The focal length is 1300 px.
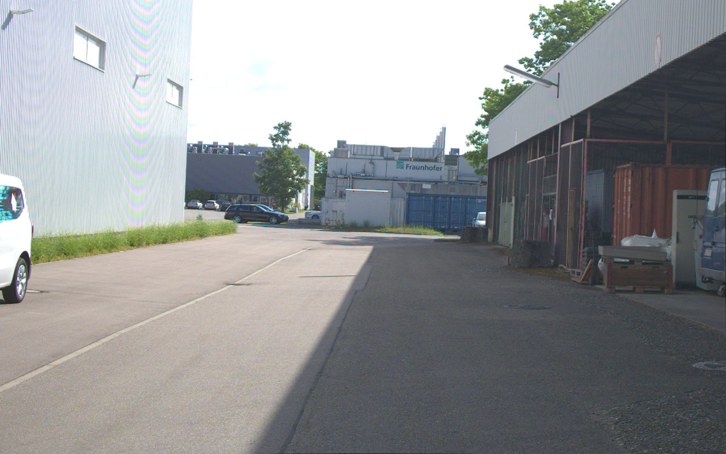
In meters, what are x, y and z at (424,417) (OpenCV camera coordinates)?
(0.47, 1.43, 9.53)

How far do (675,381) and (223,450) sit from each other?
17.3 feet

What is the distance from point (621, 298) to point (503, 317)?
499 centimetres

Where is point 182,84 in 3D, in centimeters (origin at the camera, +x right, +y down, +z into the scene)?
(-791, -605, 5739)

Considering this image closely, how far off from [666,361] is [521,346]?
1.76 m

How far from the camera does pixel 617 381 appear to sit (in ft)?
38.6

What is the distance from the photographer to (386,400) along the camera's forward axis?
1032cm

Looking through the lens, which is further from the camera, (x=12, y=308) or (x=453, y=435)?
(x=12, y=308)

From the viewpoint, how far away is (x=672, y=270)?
2407 cm

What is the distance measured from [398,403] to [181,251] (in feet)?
89.4

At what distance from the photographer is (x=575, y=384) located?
37.6ft

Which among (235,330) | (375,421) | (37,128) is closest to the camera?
(375,421)

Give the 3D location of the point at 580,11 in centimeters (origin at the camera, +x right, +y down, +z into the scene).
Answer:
(1182, -1128, 6964)

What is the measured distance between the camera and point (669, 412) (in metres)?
10.0

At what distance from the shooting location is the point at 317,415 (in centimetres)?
965

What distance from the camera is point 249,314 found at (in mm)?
18192

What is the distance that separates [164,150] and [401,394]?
43.5 meters

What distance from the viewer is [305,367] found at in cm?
1230

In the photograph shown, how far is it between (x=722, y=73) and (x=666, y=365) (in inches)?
843

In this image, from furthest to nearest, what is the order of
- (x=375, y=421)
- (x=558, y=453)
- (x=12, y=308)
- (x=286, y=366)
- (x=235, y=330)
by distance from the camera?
1. (x=12, y=308)
2. (x=235, y=330)
3. (x=286, y=366)
4. (x=375, y=421)
5. (x=558, y=453)

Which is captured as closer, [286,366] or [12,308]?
[286,366]

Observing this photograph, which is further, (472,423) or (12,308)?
(12,308)

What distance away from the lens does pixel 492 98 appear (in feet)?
234
